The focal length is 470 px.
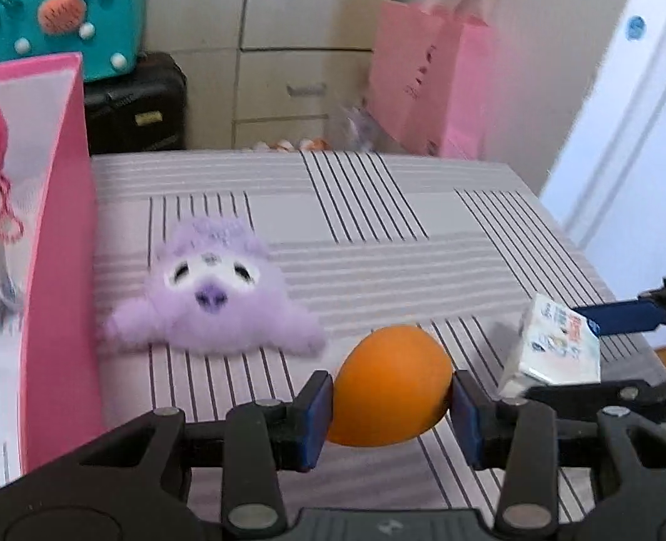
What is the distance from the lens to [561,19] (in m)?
0.533

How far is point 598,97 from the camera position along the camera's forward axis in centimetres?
51.7

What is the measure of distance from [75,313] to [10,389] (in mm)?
67

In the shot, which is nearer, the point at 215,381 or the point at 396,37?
the point at 215,381

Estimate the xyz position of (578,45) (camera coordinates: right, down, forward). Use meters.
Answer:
(0.322, -0.307, 0.513)

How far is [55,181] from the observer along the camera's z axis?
159mm

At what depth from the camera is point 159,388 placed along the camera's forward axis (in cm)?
21.8

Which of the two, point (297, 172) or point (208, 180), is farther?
point (297, 172)

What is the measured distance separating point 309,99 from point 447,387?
108.1 cm

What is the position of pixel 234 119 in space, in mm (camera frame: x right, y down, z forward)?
(-244, -364, 1080)

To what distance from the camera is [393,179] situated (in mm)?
391

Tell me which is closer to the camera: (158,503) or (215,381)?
(158,503)

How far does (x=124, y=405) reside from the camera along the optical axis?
206mm

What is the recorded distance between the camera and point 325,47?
1026 mm

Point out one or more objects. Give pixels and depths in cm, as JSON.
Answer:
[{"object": "striped bed", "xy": [356, 235], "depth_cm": 32.9}]

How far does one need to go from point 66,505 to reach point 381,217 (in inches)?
12.34

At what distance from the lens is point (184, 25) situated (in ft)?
2.827

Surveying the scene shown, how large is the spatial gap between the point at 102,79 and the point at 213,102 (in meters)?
0.339
